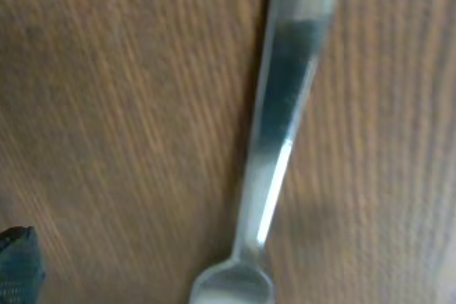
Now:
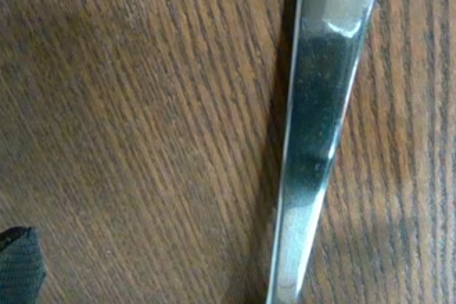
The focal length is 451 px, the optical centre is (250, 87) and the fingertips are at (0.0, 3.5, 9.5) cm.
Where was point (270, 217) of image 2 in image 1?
[242, 173]
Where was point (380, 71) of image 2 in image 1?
[339, 52]
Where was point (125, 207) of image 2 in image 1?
[119, 158]
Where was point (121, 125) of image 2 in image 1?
[122, 85]
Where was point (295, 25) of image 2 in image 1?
[270, 10]
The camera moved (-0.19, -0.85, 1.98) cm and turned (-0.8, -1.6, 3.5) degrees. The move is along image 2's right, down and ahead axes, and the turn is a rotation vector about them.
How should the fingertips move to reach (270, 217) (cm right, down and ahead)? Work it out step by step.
Same point in image 1: (242, 173)
Lens distortion: small
Corrected for the turn = (242, 173) rotated by (0.8, 1.6, -3.5) degrees = (260, 166)
Shift in y = 166 - 217 = -51 px
Pixels from centre = 166 - 87 = 79 px
Depth = (focal length * move down - pixels from centre * move ahead) / shift = (451 * (-0.85) - 79 * 1.98) / (-51) = (-383.35 - 156.42) / (-51) = -539.77 / (-51) = 10.6 cm
Right of the camera = (x - centre x) * depth / focal length = (270 - 250) * 10.6 / 451 = 0.5 cm
Down from the camera = (y - centre y) * depth / focal length = (217 - 87) * 10.6 / 451 = 3.1 cm
Offset = (right, down, depth) - fingertips = (0.5, 3.1, 10.6) - (0.0, 3.5, 9.5) = (0.5, -0.4, 1.1) cm
Between the fingers? maybe
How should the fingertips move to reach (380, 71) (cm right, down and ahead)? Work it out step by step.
Same point in image 1: (339, 52)
Lens distortion: small
Corrected for the turn = (339, 52) rotated by (0.8, 1.6, -3.5) degrees = (350, 40)
Shift in y = 40 - 71 = -31 px
Pixels from centre = 40 - 87 = -47 px
Depth = (focal length * move down - pixels from centre * move ahead) / shift = (451 * (-0.85) - (-47) * 1.98) / (-31) = (-383.35 - (-93.06)) / (-31) = -290.29 / (-31) = 9.4 cm
Right of the camera = (x - centre x) * depth / focal length = (380 - 250) * 9.4 / 451 = 2.7 cm
Down from the camera = (y - centre y) * depth / focal length = (71 - 87) * 9.4 / 451 = -0.3 cm
Offset = (right, down, depth) - fingertips = (2.7, -0.3, 9.4) - (0.0, 3.5, 9.5) = (2.7, -3.8, -0.1) cm
Between the fingers? no
